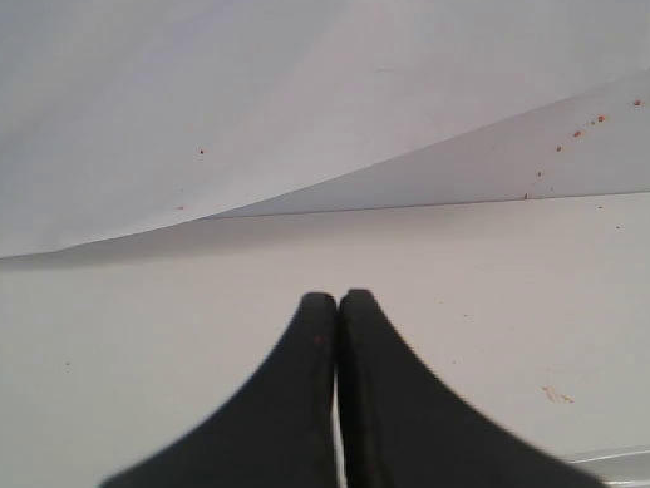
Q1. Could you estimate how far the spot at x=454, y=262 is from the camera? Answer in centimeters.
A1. Depth: 60.6 centimeters.

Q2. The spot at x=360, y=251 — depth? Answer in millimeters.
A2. Depth: 637 millimeters.

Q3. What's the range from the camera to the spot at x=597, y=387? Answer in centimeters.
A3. 44.4 centimeters.

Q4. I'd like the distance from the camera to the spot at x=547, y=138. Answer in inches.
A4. 26.2 inches, roughly.

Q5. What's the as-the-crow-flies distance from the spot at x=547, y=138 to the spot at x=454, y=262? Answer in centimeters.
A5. Roughly 18.7 centimeters.

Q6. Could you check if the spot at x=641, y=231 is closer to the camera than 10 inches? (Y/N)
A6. N

